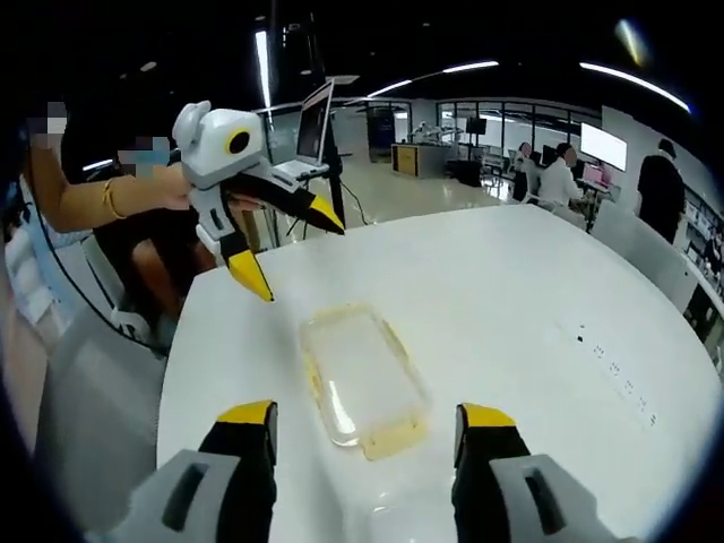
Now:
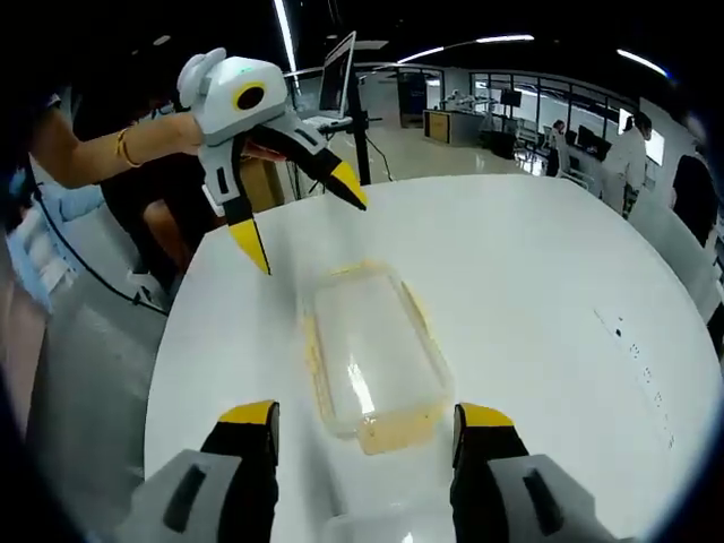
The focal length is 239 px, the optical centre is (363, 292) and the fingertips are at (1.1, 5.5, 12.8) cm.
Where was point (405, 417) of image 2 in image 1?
[399, 427]
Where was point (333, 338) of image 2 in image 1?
[328, 367]
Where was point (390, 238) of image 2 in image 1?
[370, 280]
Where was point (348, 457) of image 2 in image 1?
[351, 464]
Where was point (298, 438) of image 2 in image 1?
[307, 453]
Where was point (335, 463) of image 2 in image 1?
[339, 470]
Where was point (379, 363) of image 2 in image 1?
[370, 387]
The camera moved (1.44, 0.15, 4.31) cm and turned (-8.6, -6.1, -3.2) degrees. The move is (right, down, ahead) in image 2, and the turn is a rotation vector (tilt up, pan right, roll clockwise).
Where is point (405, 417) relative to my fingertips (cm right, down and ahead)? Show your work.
Match in image 1: (399, 427)
Lens distortion: too large to triangulate
Estimated depth ≈ 16.3 cm
Right of the camera ≈ 3.2 cm
Down from the camera ≈ 9.7 cm
Offset = (right, down, depth) - fingertips = (3.2, 9.7, 16.3) - (1.1, 5.5, 12.8) = (2.1, 4.2, 3.5) cm
If I closed now, would that point be between the fingertips? no
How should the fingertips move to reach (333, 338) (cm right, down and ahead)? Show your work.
Match in image 1: (328, 367)
Lens distortion: small
Corrected for the turn = (328, 367) rotated by (8.6, 6.1, 3.2) degrees = (351, 327)
Shift in x = 351 - 333 = 18 px
Pixels from centre = 351 - 363 = -12 px
Depth = (focal length × move right - pixels from centre × move ahead) / shift = (239 × 1.44 - (-12) × 4.31) / 18 = (344.16 - (-51.72)) / 18 = 395.88 / 18 = 22.0 cm
Right of the camera ≈ -2.9 cm
Down from the camera ≈ 4.4 cm
Offset = (right, down, depth) - fingertips = (-2.9, 4.4, 22.0) - (1.1, 5.5, 12.8) = (-4.0, -1.1, 9.2) cm
If I closed now, would that point be between the fingertips? no
